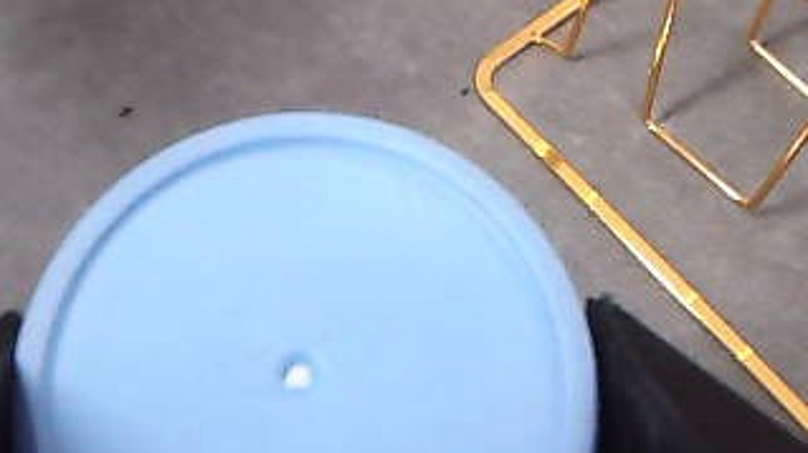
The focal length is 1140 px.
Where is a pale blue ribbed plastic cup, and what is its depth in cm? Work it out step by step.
Position in the image: (307, 406)
Edge pixels: (21, 399), (593, 399)
Apparent size = 593 - 21 = 572 px
Actual size ≈ 5.4 cm
Depth = focal length × actual size / apparent size = 1140 × 5.4 / 572 = 10.8 cm
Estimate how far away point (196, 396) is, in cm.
10.8
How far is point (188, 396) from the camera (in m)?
0.108
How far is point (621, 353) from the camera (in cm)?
10.8
